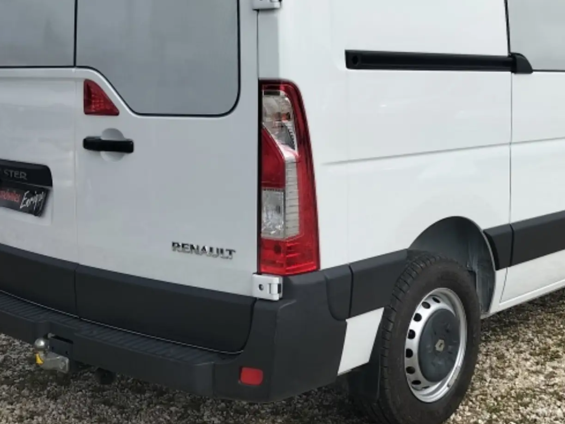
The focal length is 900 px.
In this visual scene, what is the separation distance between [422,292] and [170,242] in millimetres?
999

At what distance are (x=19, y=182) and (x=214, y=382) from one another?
1343 mm

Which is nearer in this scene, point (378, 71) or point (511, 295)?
point (378, 71)

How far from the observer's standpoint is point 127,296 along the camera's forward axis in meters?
3.39

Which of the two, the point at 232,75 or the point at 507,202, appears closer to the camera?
the point at 232,75

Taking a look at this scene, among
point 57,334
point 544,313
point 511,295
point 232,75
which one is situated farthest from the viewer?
point 544,313

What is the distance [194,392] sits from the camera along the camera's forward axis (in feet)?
10.2

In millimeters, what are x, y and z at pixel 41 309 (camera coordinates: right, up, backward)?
(-987, -394, -3789)

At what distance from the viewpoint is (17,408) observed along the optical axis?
13.7ft

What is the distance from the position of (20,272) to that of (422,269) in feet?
5.52

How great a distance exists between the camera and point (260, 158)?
297 cm

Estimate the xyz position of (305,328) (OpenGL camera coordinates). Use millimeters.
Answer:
(80, -390, -3055)

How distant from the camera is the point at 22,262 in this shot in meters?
3.83

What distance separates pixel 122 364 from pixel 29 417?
3.29 feet

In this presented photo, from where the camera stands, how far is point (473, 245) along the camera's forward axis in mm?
3997

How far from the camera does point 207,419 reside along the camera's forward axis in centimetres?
398

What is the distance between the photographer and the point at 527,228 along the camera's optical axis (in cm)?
410

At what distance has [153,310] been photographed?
10.9ft

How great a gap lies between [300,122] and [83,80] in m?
0.97

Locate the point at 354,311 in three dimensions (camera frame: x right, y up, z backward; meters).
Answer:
(0.26, -0.35, -3.23)

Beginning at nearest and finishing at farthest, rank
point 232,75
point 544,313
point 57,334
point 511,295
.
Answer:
point 232,75, point 57,334, point 511,295, point 544,313

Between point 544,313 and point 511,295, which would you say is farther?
point 544,313

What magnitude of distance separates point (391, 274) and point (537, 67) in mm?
1343
